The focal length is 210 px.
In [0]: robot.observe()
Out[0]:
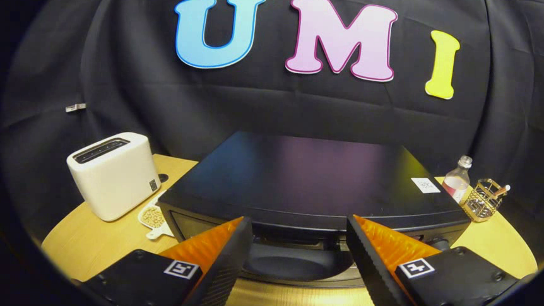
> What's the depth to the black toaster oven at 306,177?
0.235 meters.
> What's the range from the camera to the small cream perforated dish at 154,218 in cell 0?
0.364 meters.
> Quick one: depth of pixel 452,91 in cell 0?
0.552 meters.
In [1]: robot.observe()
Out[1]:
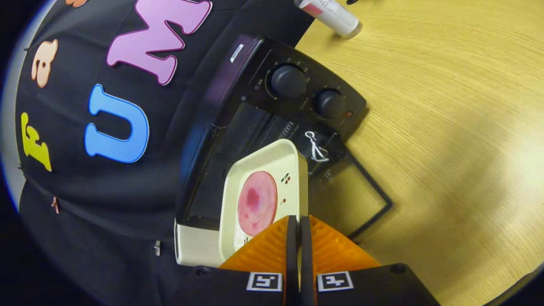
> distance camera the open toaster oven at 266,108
0.213 meters.
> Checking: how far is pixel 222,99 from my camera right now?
0.199 meters.
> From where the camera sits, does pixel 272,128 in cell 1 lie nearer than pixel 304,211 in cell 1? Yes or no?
No.
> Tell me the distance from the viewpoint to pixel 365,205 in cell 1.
0.240 meters.
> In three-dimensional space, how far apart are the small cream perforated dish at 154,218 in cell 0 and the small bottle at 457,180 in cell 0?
0.630 meters.
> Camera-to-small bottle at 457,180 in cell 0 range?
0.289 meters.
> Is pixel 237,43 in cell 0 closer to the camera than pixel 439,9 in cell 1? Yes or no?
No.
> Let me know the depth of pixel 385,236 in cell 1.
0.200 meters.
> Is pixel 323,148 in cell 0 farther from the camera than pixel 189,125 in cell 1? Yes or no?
No.
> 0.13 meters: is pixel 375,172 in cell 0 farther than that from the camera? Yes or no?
Yes.
